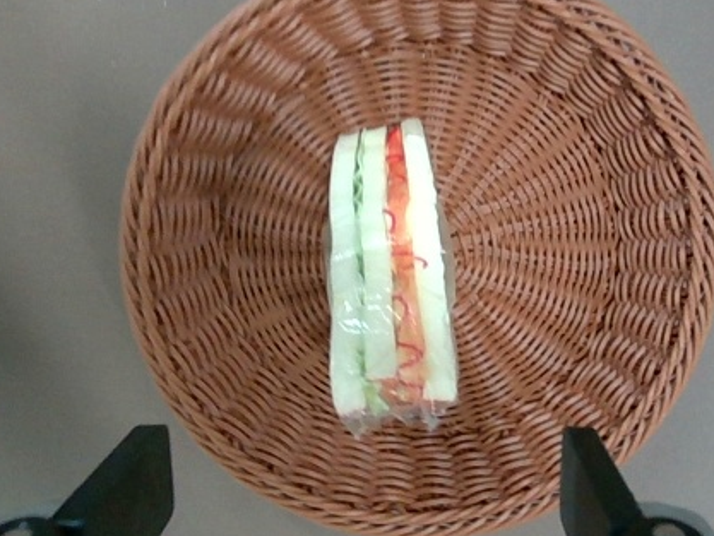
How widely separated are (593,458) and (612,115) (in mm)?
240

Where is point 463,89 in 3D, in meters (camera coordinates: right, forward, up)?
(0.057, 0.346, 0.095)

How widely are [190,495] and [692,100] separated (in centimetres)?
36.8

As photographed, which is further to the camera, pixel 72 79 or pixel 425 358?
pixel 72 79

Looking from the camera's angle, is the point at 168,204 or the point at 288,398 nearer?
the point at 168,204

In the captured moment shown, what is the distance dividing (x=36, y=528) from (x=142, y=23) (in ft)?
1.021

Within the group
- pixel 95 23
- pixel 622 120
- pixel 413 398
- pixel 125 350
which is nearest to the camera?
pixel 413 398

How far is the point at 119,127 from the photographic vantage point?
376 millimetres

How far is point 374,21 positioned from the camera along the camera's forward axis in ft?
1.074

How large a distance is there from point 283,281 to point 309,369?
0.051m

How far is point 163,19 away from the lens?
364 mm

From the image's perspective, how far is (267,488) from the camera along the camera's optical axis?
35.0 centimetres

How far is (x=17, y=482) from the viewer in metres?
0.416

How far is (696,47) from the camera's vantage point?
34.4cm

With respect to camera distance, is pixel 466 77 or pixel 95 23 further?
pixel 95 23

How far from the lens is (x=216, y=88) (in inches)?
12.85

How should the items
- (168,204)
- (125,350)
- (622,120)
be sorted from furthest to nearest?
(125,350), (168,204), (622,120)

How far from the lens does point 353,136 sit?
33.3 cm

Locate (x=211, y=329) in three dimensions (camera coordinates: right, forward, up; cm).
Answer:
(-7.7, 36.5, -3.2)

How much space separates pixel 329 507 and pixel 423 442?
2.40 inches

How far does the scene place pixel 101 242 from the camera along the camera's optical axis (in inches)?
15.26

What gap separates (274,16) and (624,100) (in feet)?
0.569

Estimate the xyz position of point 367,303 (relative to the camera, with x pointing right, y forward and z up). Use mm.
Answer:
(5, 284, -15)
